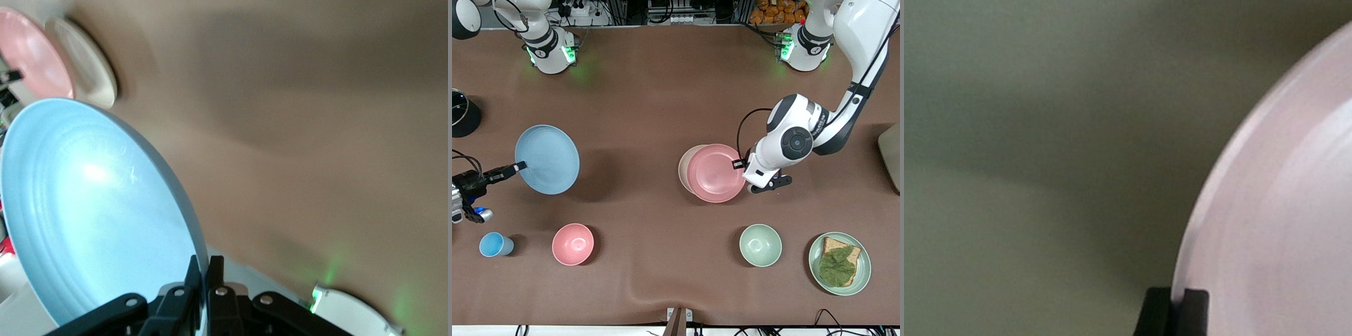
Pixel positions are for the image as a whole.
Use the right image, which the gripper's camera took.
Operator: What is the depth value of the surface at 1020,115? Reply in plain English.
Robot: Roughly 25.1 centimetres.
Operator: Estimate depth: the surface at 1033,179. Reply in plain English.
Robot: Looks like 26.5 centimetres.
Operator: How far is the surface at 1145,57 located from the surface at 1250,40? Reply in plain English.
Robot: 4.6 centimetres or so.
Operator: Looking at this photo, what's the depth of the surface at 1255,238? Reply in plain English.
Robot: It's 16.9 centimetres away.
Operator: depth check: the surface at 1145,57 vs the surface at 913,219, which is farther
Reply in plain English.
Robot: The surface at 913,219, I'd say.
